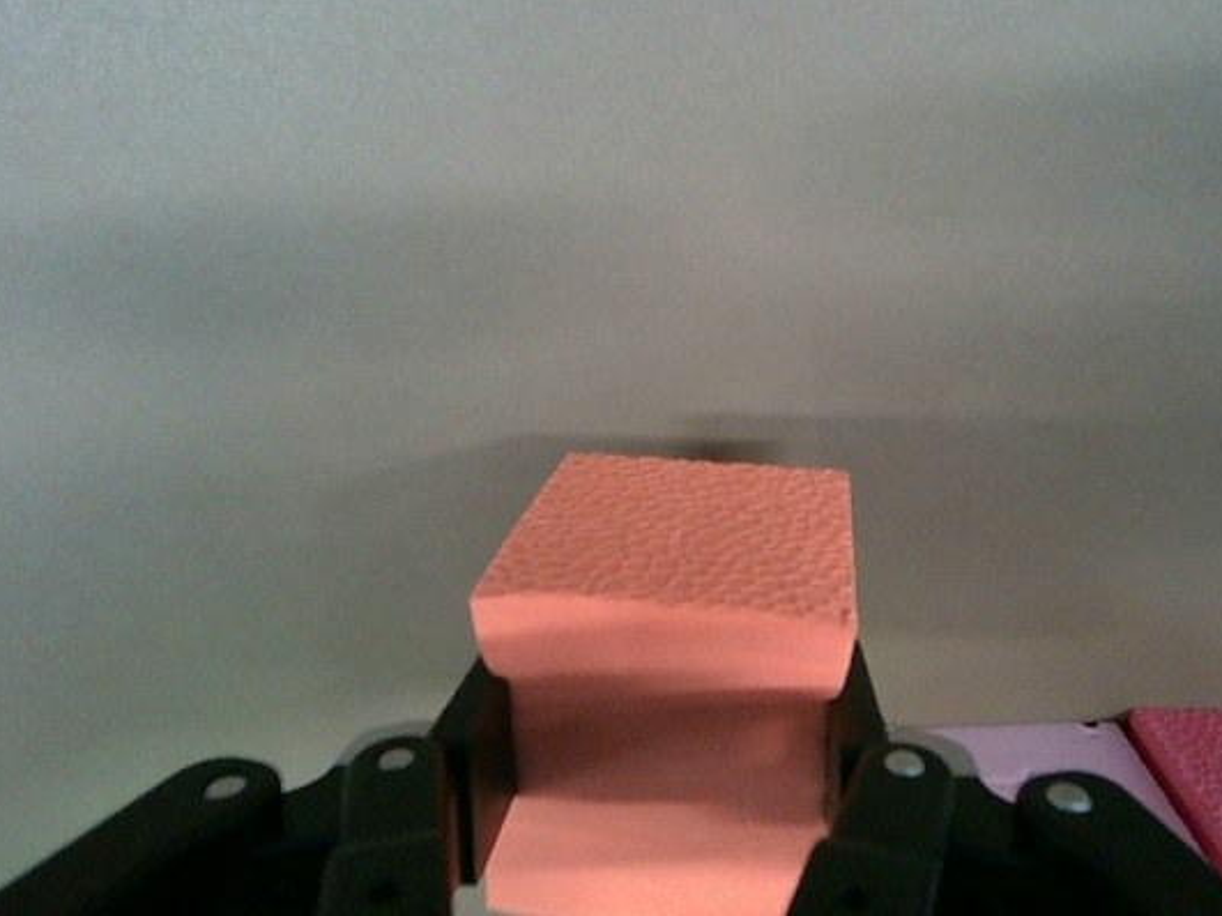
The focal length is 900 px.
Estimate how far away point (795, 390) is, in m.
0.21
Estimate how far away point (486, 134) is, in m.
0.19
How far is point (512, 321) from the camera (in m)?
0.21
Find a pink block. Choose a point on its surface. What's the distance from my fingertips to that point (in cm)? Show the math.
Where the fingertips would meet: pixel (673, 710), depth ≈ 16.4 cm
Pink block: pixel (663, 611), depth ≈ 12.8 cm
Ahead = object depth − fingertip depth = 12.8 − 16.4 = -3.6 cm
Right of the fingertips ≈ 0.1 cm
Down from the fingertips ≈ -2.8 cm
Total distance = √(ahead² + right² + down²) = √((-3.6)² + 0.1² + (-2.8)²) = 4.6 cm
